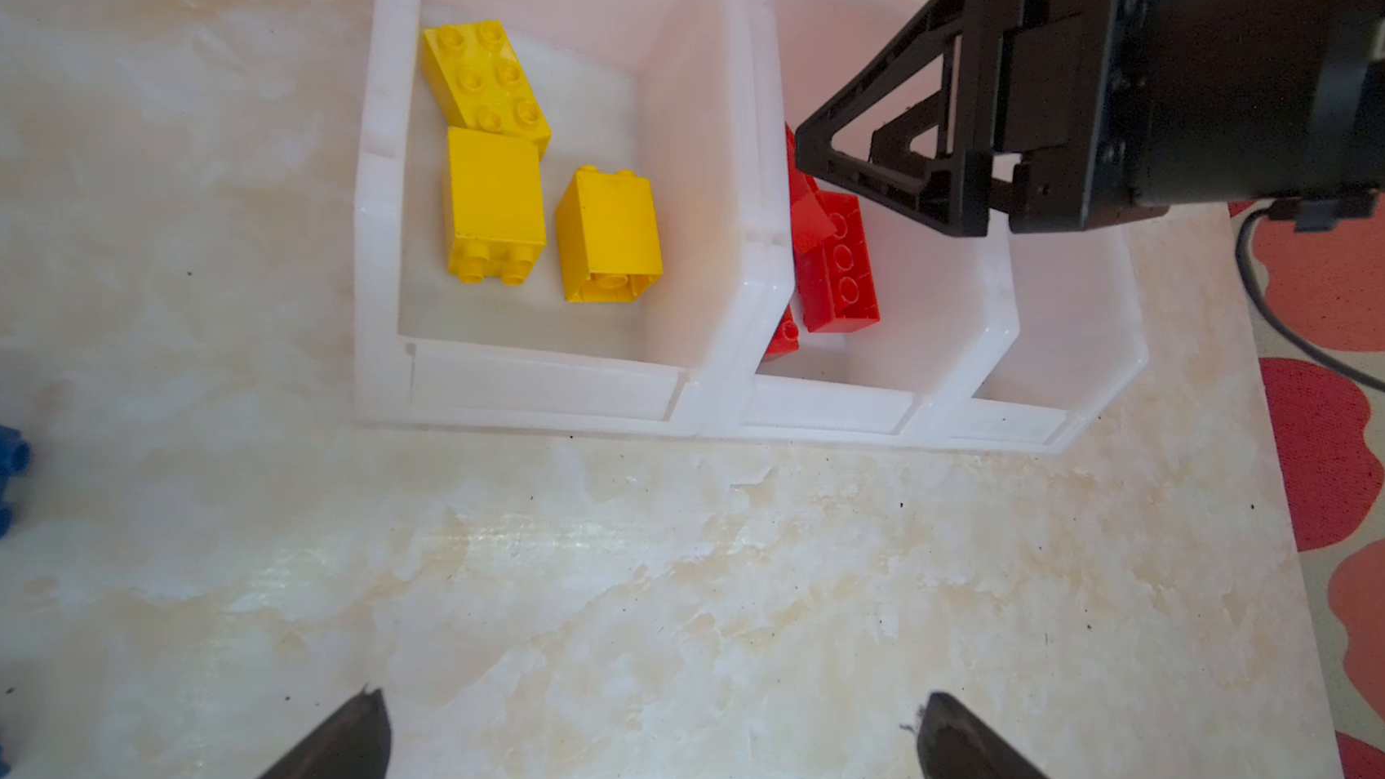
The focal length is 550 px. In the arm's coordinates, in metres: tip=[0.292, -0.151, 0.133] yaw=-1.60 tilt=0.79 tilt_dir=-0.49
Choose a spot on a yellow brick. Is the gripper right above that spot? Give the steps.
Yellow brick: at (476, 74)
Going straight down, the gripper lands at: (509, 626)
Offset right in the image: about -0.028 m
Offset up in the image: about 0.190 m
Image right, in the arm's axes = (cos(yaw), sin(yaw)) = (cos(-1.60), sin(-1.60)) = (-0.029, -1.000)
Image up, in the arm's axes = (-sin(yaw), cos(yaw)) = (1.000, -0.029)
Move = offset right * image right + offset up * image up = -0.028 * (-0.029, -1.000) + 0.190 * (1.000, -0.029) = (0.191, 0.022) m
New position = tip + move = (0.292, -0.151) + (0.191, 0.022) = (0.483, -0.129) m
Length of the move = sqrt(0.191^2 + 0.022^2) = 0.192 m
Lined up (within 0.02 m)? 0.192 >= 0.02, so no
